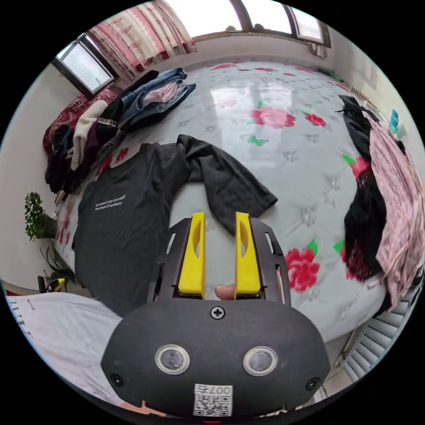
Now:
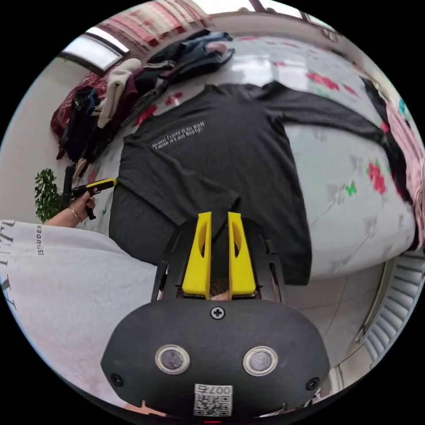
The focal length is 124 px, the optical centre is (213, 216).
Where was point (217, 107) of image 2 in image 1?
[134, 179]
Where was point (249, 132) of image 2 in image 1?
[142, 217]
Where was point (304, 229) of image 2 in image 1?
hidden
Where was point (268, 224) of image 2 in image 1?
[142, 301]
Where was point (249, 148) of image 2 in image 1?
[138, 234]
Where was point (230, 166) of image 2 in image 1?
[126, 249]
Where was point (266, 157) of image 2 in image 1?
[146, 247]
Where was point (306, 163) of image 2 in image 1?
hidden
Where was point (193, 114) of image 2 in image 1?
[121, 183]
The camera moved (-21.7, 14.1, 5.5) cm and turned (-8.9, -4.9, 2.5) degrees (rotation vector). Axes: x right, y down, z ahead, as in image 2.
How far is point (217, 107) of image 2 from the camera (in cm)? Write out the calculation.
Same point in image 1: (134, 179)
Lens distortion: too large to triangulate
Depth ≈ 24.9 cm
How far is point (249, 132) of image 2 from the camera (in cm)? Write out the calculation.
Same point in image 1: (142, 217)
Lens distortion: too large to triangulate
Depth ≈ 21.6 cm
